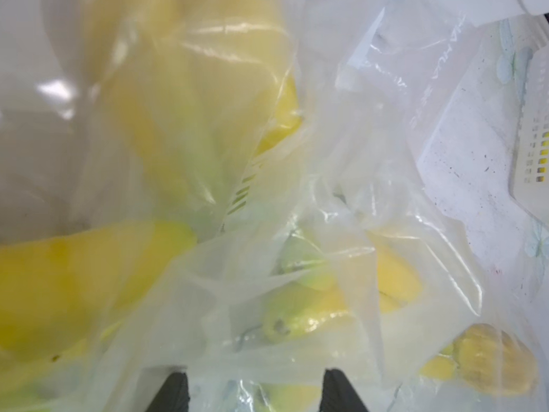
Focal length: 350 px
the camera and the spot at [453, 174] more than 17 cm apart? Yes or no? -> Yes
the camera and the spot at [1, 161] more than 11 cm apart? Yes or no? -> Yes
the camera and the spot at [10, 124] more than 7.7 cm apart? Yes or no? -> Yes
